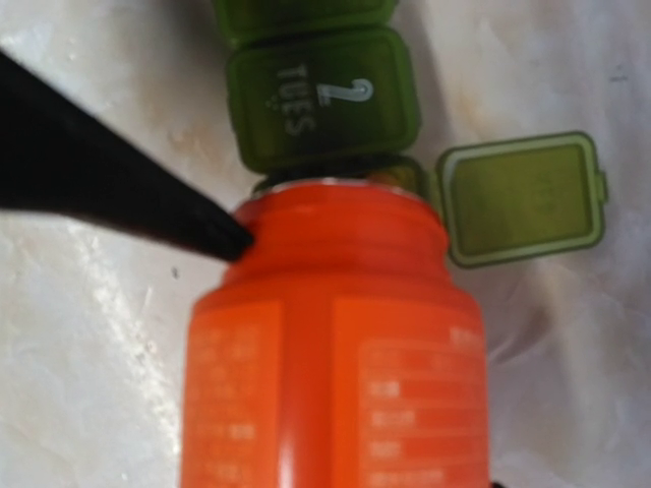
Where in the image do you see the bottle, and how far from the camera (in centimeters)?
(336,366), 6.5 centimeters

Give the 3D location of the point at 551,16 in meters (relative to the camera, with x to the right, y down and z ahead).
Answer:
(0.066, -0.065, 0.133)

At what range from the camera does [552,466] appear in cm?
14.8

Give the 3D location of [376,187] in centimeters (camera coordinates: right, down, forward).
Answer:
(0.9, -0.9, 8.1)

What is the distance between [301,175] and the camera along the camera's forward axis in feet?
0.372

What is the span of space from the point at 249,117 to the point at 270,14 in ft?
0.076

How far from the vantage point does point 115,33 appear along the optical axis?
130 millimetres

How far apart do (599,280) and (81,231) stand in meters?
0.149

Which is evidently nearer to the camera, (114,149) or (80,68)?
(114,149)

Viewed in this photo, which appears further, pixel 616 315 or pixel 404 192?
pixel 616 315

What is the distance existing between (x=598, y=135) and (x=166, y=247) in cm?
12.6

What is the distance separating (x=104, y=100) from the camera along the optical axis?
5.21 inches

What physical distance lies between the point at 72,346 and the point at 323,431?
0.106m

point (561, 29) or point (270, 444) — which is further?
point (561, 29)

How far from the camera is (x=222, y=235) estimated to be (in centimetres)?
7.4

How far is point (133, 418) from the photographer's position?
142mm

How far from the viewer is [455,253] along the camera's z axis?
0.393ft

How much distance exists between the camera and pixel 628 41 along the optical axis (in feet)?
0.440
